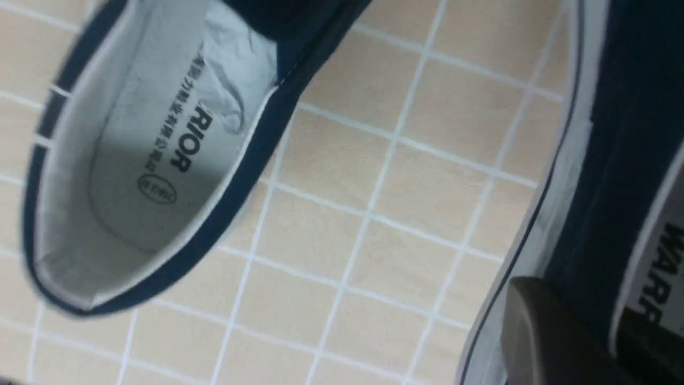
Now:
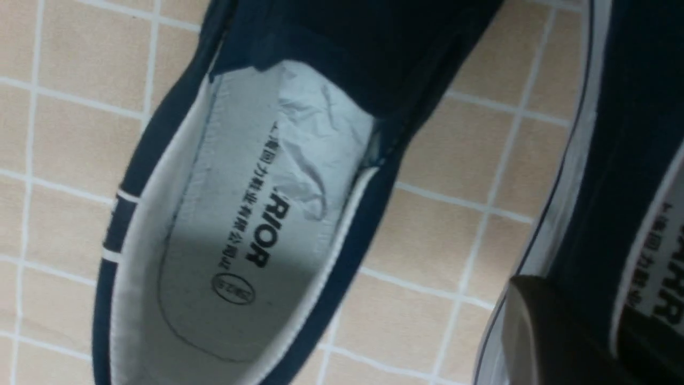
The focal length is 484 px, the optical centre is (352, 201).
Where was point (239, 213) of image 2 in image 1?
[166, 121]
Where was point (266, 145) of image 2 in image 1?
[193, 62]
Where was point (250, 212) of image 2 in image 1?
[176, 121]
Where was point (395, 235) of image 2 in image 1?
[314, 156]
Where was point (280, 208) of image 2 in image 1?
[203, 120]
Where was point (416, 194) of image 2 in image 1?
[333, 120]
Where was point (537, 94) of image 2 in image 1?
[442, 36]
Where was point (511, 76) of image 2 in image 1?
[421, 17]
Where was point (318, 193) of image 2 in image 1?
[238, 110]
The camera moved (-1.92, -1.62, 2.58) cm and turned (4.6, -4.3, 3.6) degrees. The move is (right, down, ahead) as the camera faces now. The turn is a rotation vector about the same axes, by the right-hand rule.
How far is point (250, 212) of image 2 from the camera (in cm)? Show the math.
Same point in image 1: (176, 121)
Lens distortion: small
Corrected for the turn = (176, 121) rotated by (-4.6, 4.3, -3.6) degrees = (214, 172)
Shift in y = 172 - 212 = -40 px
Pixels from centre = 172 - 201 = -29 px
Depth = (focal length * move down - pixels from centre * move ahead) / shift = (484 * (-1.62) - (-29) * 2.58) / (-40) = (-784.08 - (-74.82)) / (-40) = -709.26 / (-40) = 17.7 cm
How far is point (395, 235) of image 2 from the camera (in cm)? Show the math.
Same point in image 1: (314, 156)
Lens distortion: small
Corrected for the turn = (314, 156) rotated by (-4.6, 4.3, -3.6) degrees = (349, 196)
Shift in x = 349 - 395 = -46 px
Pixels from centre = 349 - 352 = -3 px
Depth = (focal length * move right - pixels from centre * move ahead) / shift = (484 * (-1.92) - (-3) * 2.58) / (-46) = (-929.28 - (-7.74)) / (-46) = -921.54 / (-46) = 20.0 cm
